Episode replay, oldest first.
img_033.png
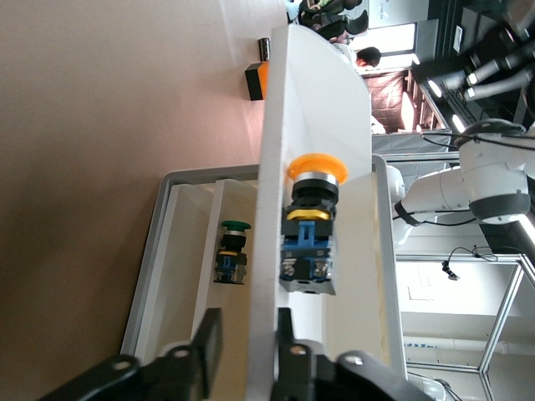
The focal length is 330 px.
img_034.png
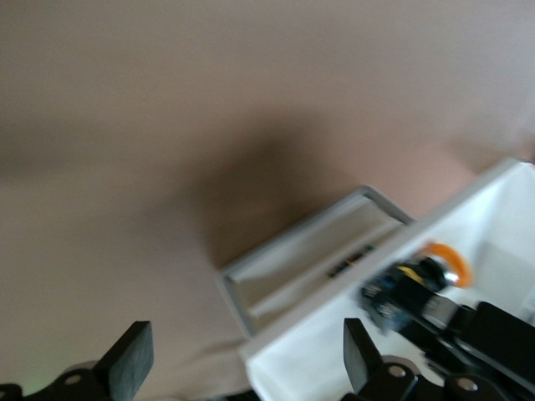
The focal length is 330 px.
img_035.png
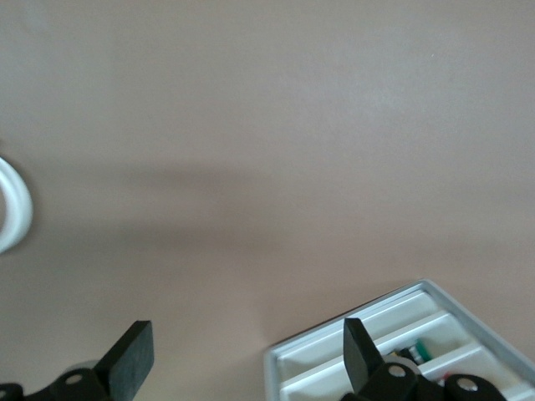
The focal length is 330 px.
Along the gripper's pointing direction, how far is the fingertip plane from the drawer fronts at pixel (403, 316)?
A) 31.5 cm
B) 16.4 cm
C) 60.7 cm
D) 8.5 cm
A
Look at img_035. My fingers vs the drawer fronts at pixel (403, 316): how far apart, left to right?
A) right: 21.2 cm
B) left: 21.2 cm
A
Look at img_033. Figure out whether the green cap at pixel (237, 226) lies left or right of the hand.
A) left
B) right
A
